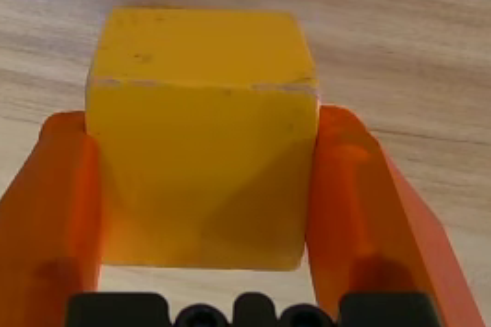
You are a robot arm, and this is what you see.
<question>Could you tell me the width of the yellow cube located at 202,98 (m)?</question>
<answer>Approx. 0.040 meters</answer>
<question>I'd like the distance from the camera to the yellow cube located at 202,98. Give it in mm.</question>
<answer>Approx. 126 millimeters</answer>
